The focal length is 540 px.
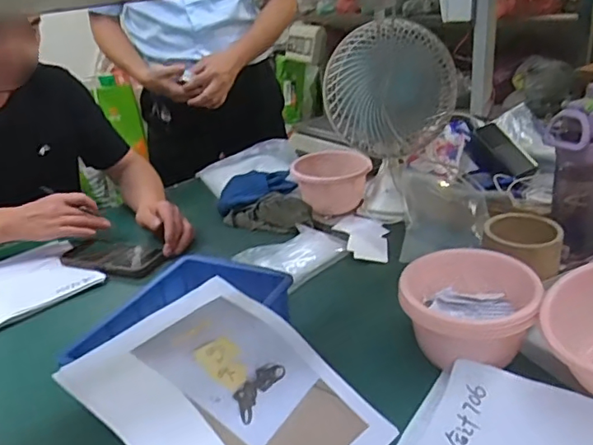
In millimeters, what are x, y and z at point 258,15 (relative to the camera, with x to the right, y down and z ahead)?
(-93, -507, 1315)

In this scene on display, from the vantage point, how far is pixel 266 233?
3.233 feet

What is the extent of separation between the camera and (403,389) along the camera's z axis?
1.955ft

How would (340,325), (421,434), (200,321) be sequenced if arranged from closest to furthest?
(421,434)
(200,321)
(340,325)

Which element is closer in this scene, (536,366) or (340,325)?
(536,366)

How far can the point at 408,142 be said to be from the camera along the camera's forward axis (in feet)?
3.067

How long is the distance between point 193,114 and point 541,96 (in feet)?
5.714

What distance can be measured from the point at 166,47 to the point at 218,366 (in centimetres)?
96.5

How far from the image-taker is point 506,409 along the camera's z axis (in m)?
0.535

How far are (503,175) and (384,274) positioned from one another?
1.014 feet

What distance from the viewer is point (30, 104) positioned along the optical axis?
3.391ft

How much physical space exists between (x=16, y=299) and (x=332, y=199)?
54.2 centimetres

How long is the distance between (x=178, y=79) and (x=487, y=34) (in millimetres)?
671

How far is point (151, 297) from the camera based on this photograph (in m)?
0.721

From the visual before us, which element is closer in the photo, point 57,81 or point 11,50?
point 11,50

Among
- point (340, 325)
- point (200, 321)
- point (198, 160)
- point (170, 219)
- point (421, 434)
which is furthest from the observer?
point (198, 160)

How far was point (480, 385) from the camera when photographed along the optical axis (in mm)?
565

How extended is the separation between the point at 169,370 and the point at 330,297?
0.952 feet

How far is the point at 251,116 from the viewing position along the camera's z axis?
4.836 ft

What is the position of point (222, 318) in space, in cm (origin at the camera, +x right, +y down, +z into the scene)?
(-8.5, 11.1, 62.0)

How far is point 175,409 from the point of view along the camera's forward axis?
505mm

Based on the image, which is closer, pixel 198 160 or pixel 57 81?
pixel 57 81

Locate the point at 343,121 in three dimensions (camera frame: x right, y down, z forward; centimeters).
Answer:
(7.7, -16.6, 88.2)
